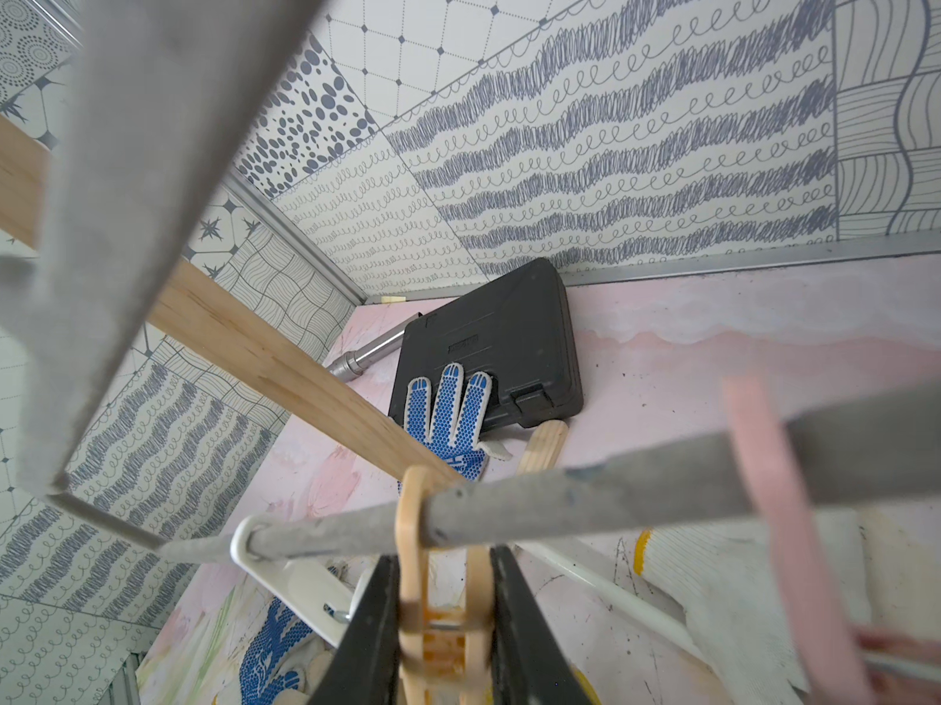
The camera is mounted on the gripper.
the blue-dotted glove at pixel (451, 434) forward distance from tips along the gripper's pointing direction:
284 millimeters
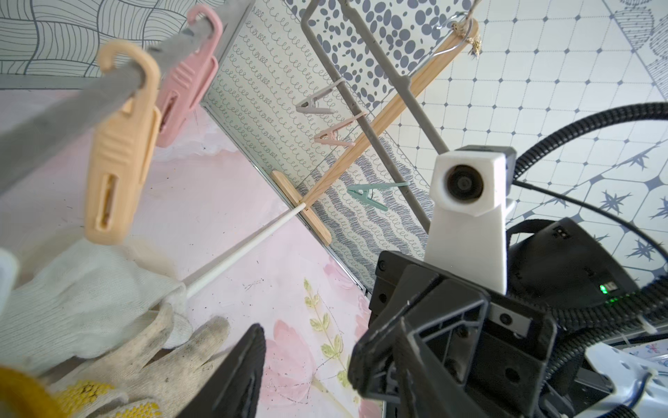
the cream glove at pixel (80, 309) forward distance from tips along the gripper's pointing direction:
84 millimeters
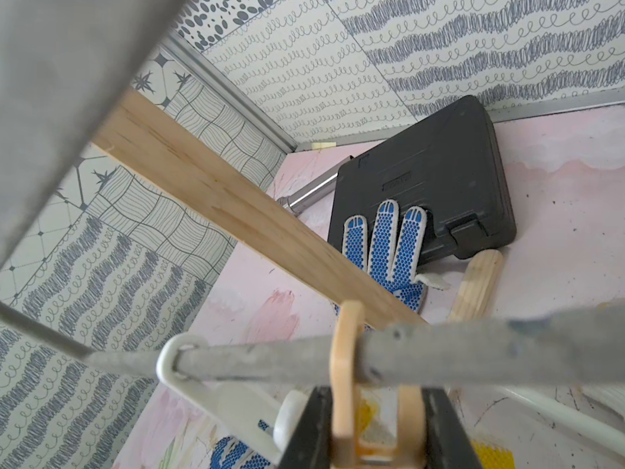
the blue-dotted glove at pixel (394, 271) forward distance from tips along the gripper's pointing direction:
289 millimeters
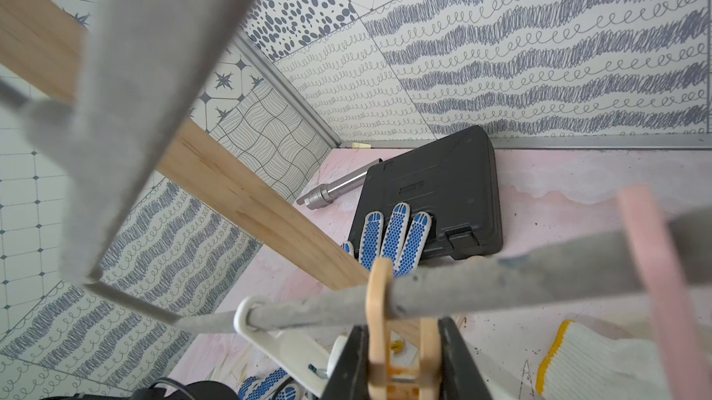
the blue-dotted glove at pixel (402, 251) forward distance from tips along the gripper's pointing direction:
259 millimeters
